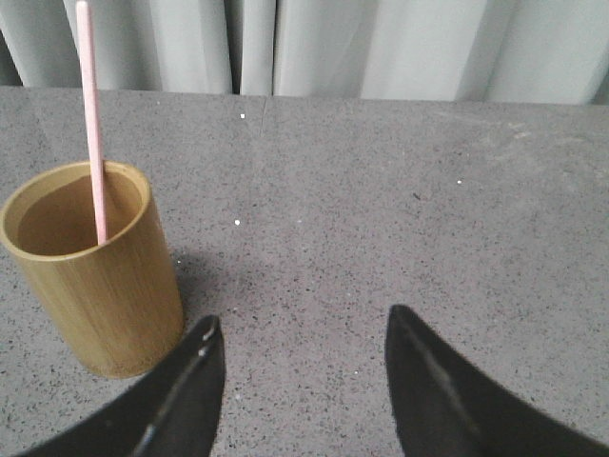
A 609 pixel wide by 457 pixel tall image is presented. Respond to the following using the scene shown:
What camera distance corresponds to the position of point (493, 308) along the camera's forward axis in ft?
1.228

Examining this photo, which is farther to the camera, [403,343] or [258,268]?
[258,268]

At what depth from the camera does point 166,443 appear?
2.69 inches

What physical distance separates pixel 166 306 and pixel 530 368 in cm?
25.9

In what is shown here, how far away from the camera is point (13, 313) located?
0.358 metres

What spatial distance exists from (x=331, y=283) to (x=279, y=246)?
0.060 m

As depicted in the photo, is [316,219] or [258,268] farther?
[316,219]

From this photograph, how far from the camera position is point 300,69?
0.579 meters

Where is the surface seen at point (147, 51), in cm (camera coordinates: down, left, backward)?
(-21.4, 19.9, -61.1)

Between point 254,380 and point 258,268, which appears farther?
point 258,268

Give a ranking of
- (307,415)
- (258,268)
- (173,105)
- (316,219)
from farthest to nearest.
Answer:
1. (173,105)
2. (316,219)
3. (258,268)
4. (307,415)

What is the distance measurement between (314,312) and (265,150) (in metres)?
0.218

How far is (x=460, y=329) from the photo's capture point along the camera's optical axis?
14.16 inches

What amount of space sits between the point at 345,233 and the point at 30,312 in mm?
263

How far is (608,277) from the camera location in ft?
1.315

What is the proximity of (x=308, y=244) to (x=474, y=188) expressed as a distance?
18.9 cm

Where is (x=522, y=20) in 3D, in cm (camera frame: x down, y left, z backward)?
(-23.9, -26.9, -57.4)

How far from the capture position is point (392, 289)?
15.16 inches

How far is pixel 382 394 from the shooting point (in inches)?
12.64

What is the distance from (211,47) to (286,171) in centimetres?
19.4

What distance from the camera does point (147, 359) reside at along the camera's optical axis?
0.316 metres

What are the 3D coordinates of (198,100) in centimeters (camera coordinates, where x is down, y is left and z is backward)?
(-14.7, 13.0, -59.0)

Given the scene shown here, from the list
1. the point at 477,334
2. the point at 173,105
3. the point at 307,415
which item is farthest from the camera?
the point at 173,105
